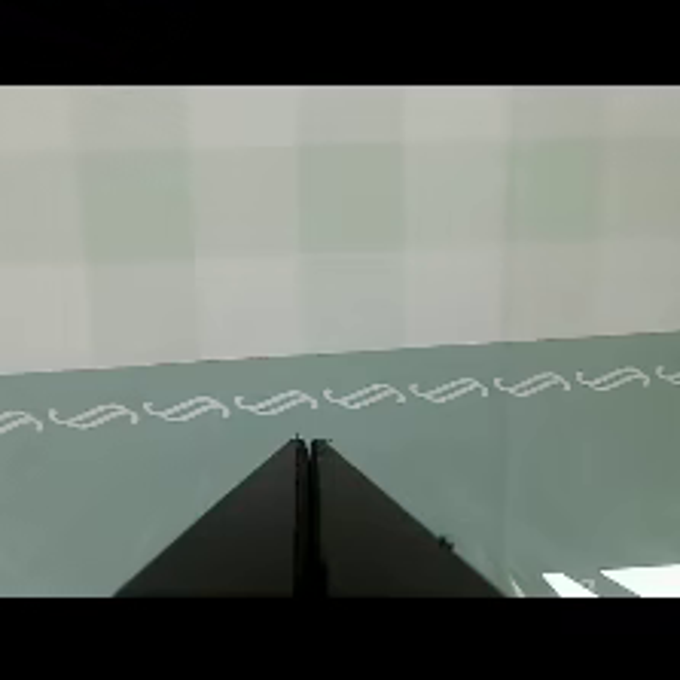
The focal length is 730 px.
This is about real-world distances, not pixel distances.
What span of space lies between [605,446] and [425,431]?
8.1 cm

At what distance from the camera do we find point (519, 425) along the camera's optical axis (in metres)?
0.309

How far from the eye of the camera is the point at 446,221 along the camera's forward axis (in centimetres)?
28.7

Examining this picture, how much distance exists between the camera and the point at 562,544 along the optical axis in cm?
32.4

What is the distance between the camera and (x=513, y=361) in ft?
0.995

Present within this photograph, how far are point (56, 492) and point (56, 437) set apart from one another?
0.022 meters

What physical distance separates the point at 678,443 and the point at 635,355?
47 millimetres

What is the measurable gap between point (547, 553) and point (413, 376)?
0.104 meters

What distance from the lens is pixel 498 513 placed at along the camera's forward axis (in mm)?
316

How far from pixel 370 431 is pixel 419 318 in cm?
5.0

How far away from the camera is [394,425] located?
300mm

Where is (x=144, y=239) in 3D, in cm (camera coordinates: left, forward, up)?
(7.2, 27.0, 3.7)

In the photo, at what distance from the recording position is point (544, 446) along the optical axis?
313 mm

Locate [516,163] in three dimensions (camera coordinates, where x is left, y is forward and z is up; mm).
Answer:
(-68, 287, 69)

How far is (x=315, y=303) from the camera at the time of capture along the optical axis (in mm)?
285

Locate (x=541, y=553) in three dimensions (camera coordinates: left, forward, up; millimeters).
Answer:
(-88, 323, -94)

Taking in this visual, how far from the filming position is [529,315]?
30.0 cm

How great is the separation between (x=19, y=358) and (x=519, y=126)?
20.9cm
